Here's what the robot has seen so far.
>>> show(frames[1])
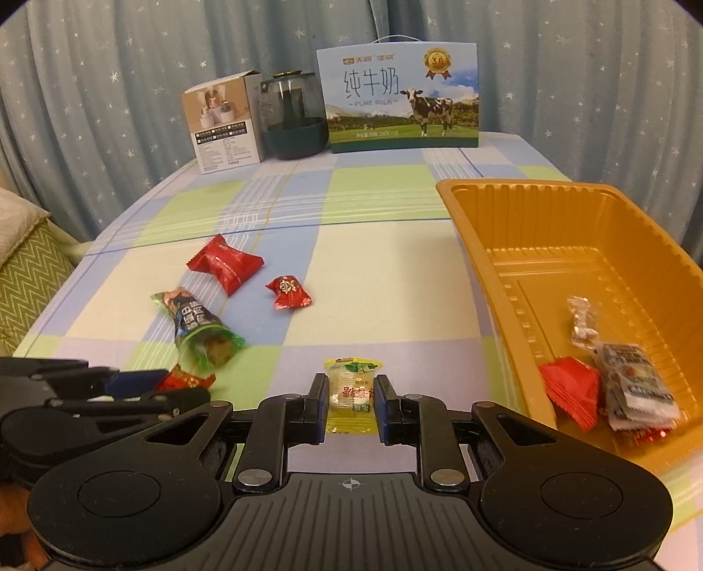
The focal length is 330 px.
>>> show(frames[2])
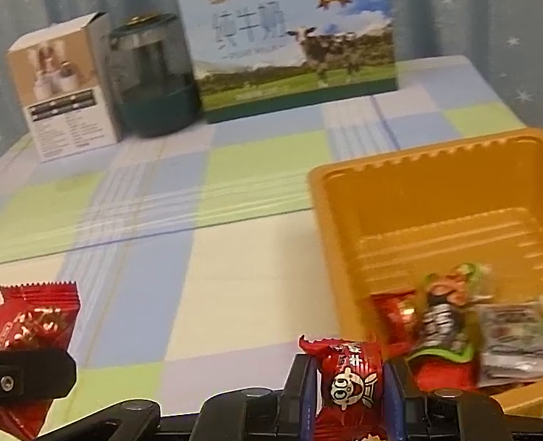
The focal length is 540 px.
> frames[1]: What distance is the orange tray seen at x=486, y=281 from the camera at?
The range from the camera to the orange tray seen at x=486, y=281 is 6.8 inches.
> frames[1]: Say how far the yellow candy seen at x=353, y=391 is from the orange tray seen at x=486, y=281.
The Euclidean distance from the yellow candy seen at x=353, y=391 to the orange tray seen at x=486, y=281 measures 3.8 inches.
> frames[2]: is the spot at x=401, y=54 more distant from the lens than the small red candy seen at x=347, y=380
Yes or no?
Yes.
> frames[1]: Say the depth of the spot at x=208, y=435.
The distance from the camera to the spot at x=208, y=435 is 2.7 inches.
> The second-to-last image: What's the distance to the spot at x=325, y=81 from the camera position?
The scene depth at the spot at x=325, y=81 is 18.4 inches.
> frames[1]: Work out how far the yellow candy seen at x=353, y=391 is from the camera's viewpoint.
Relative to the camera, the yellow candy seen at x=353, y=391 sits at a depth of 5.4 inches.
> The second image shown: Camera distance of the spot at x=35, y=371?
The spot at x=35, y=371 lies at roughly 6.3 inches from the camera.
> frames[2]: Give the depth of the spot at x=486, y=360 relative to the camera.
The camera's distance to the spot at x=486, y=360 comes out to 10.6 inches.
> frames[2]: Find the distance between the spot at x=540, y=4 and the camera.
The estimated depth of the spot at x=540, y=4 from the camera is 32.3 inches.
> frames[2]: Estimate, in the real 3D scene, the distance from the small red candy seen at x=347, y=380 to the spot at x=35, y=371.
The real-world distance between the small red candy seen at x=347, y=380 and the spot at x=35, y=371 is approximately 4.0 inches.
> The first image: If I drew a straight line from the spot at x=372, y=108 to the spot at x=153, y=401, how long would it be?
The spot at x=372, y=108 and the spot at x=153, y=401 are 21.3 inches apart.
